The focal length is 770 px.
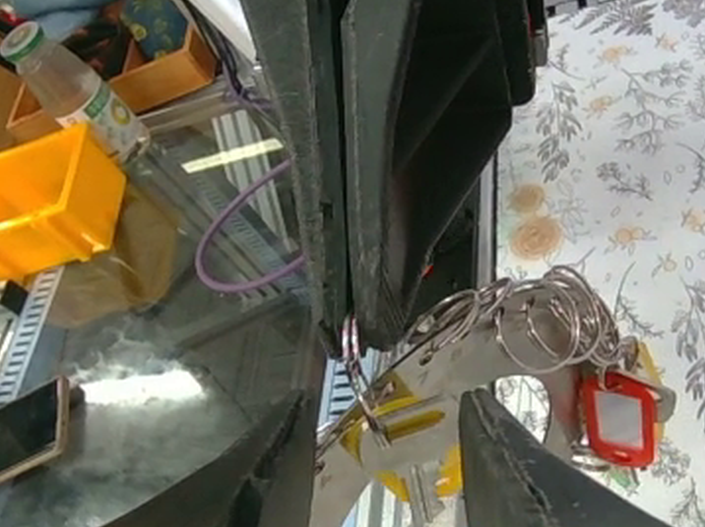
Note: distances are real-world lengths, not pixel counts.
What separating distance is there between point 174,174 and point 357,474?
71.0cm

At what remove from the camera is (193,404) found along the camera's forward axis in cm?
63.5

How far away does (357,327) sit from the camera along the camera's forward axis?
15.3cm

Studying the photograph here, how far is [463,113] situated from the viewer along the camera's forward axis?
0.621ft

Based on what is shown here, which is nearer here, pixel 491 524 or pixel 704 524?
pixel 491 524

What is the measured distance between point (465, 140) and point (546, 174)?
17.52 inches

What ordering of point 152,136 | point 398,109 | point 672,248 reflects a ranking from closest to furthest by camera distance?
point 398,109 < point 672,248 < point 152,136

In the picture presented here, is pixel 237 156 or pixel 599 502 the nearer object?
pixel 599 502

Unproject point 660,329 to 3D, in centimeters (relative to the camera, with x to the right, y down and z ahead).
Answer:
(20.2, 4.3, 49.3)

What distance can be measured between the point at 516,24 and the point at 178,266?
60.1 centimetres

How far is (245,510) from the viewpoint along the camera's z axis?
88mm

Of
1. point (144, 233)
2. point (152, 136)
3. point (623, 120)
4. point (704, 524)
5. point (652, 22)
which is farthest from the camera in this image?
point (152, 136)

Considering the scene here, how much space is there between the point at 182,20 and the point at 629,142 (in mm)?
543

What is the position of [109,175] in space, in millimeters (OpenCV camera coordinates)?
(-253, -91, 823)

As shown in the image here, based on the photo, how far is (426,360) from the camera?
0.159 metres

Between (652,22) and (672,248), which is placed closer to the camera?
(672,248)

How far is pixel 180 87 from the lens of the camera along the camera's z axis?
0.891m

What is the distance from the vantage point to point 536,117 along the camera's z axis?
2.139 ft

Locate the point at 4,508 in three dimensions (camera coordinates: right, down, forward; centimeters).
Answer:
(-29.7, 21.0, 66.1)

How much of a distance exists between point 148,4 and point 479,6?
0.831 meters

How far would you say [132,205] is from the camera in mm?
832

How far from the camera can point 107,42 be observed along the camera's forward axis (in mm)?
929

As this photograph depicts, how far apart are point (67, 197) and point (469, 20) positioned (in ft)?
2.134
